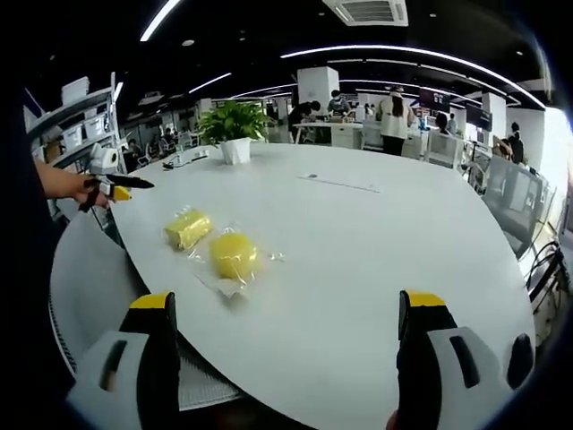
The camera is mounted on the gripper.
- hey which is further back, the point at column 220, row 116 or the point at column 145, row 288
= point at column 220, row 116
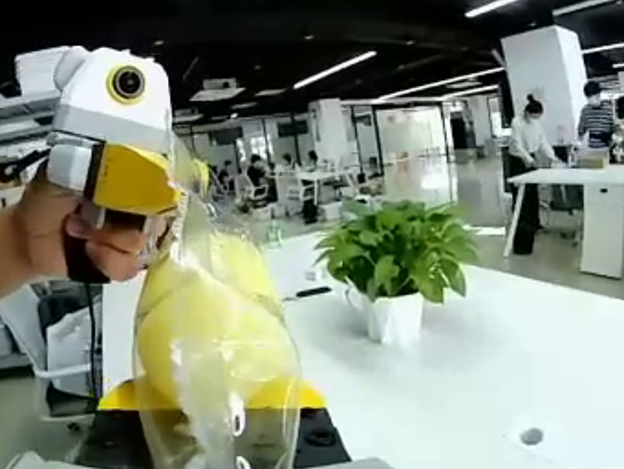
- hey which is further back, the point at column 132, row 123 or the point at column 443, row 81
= point at column 443, row 81
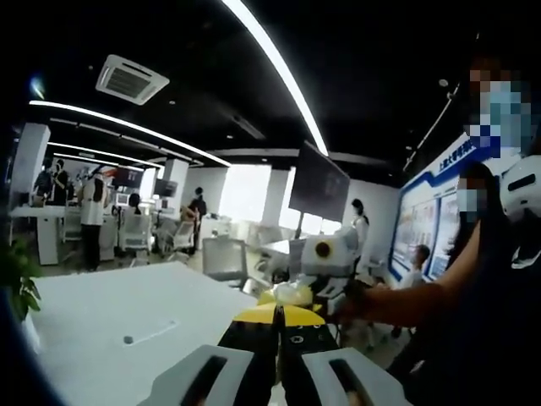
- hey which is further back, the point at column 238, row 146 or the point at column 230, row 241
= point at column 238, row 146
